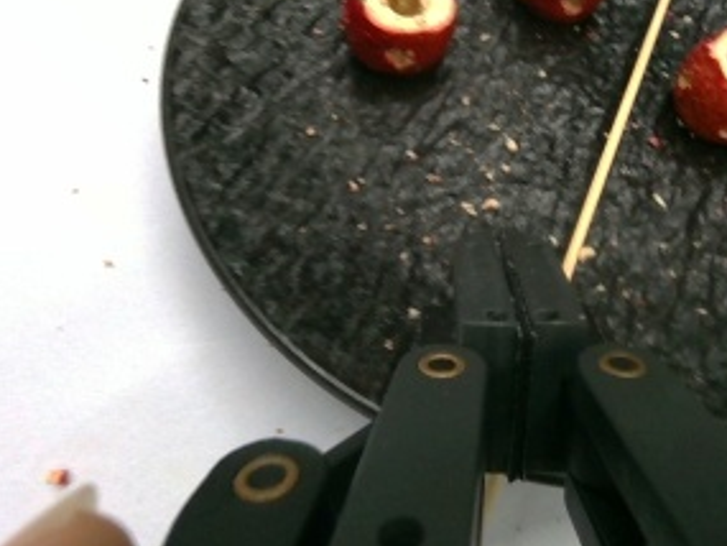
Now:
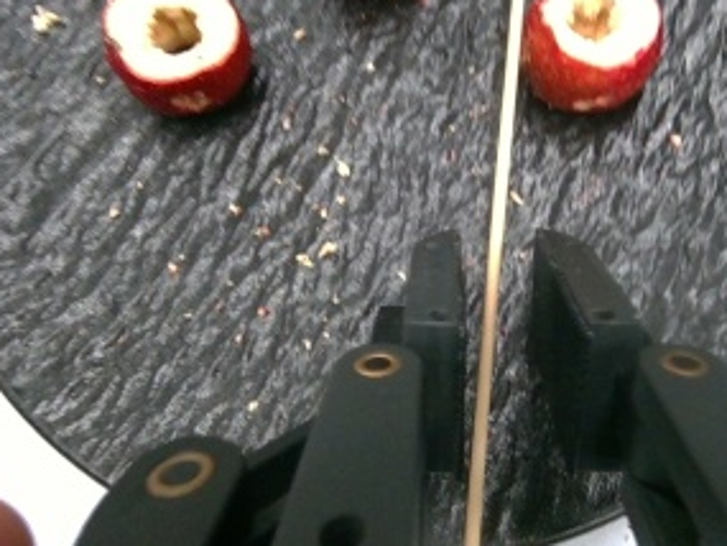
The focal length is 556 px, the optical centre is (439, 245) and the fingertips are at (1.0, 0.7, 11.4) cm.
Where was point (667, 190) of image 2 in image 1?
out of view
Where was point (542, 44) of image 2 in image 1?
[706, 73]
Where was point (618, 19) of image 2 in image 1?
out of view
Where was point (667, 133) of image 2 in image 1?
out of view
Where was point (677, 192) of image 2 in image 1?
out of view
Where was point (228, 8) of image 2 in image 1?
out of view
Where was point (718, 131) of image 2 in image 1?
out of view
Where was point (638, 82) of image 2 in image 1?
out of view
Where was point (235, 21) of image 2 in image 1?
[452, 5]
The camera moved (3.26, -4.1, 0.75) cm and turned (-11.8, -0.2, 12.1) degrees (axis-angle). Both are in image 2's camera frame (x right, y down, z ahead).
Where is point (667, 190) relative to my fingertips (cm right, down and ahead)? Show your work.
Same point in image 1: out of view, so can't triangulate
Depth by eye ≈ 12.6 cm
Right of the camera = (x - centre x) * depth / focal length = (667 - 439) * 12.6 / 556 = 5.2 cm
Down from the camera = (y - centre y) * depth / focal length = (190 - 245) * 12.6 / 556 = -1.2 cm
From the fingertips = (right, down, depth) - fingertips = (5.2, -1.2, 12.6) - (1.0, 0.7, 11.4) = (4.2, -1.9, 1.2) cm
Would closing now pinch that exact spot? no
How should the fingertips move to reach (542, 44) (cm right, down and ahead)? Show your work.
Same point in image 1: (706, 73)
Lens distortion: small
Without the rotation = (706, 73) rotated by (11.8, 0.2, -12.1) degrees = (677, -123)
Disparity in y = -123 - 44 = -167 px
Pixels from centre = -123 - 245 = -368 px
Depth = (focal length * move down - pixels from centre * move ahead) / disparity = (556 * (-4.1) - (-368) * 0.75) / (-167) = (-2279.6 - (-276)) / (-167) = -2003.6 / (-167) = 12.0 cm
Right of the camera = (x - centre x) * depth / focal length = (542 - 439) * 12.0 / 556 = 2.2 cm
Down from the camera = (y - centre y) * depth / focal length = (44 - 245) * 12.0 / 556 = -4.3 cm
From the fingertips = (right, down, depth) - fingertips = (2.2, -4.3, 12.0) - (1.0, 0.7, 11.4) = (1.2, -5.0, 0.6) cm
Would closing now pinch that exact spot? no
